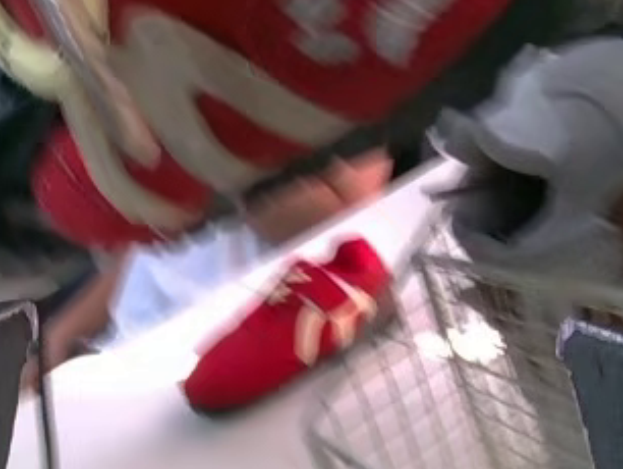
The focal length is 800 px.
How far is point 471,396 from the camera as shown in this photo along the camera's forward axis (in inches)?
12.15

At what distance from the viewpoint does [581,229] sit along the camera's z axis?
0.219 m

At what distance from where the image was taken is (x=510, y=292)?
241 mm

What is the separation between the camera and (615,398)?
0.094m

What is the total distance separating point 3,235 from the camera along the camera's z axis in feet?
0.733

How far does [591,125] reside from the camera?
0.216 metres

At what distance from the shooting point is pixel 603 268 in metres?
0.221

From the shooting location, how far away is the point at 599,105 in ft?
0.717
